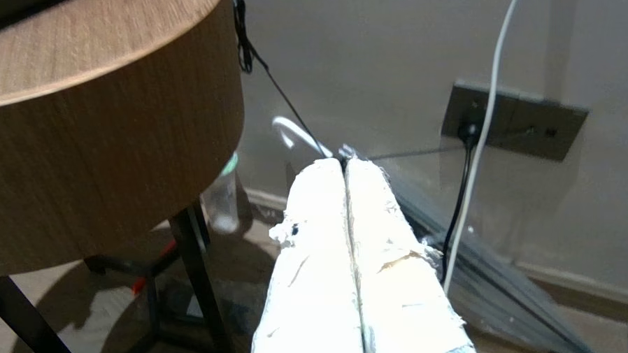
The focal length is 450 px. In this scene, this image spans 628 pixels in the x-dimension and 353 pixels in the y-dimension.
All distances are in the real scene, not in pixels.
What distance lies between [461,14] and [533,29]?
0.084 meters

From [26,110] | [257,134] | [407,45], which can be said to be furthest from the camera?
[257,134]

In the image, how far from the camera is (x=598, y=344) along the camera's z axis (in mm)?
776

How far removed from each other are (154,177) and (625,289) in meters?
0.803

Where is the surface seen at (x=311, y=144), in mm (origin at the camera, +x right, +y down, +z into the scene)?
(-5, -52, 756)

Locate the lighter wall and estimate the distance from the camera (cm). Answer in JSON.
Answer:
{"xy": [386, 31], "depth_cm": 60.5}

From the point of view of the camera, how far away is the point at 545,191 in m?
0.692

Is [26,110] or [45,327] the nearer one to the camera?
[26,110]

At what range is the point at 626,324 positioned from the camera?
0.796 meters

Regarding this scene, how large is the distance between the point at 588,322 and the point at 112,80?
869 mm

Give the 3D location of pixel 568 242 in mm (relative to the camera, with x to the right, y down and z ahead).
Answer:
(421, 109, 745)

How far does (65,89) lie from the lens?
0.281 m

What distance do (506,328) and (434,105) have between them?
0.377 m

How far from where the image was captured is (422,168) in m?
0.740

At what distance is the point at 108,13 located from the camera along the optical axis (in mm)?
374

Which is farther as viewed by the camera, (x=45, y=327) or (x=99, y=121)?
(x=45, y=327)

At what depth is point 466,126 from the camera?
637 mm

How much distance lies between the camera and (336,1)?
0.601 meters
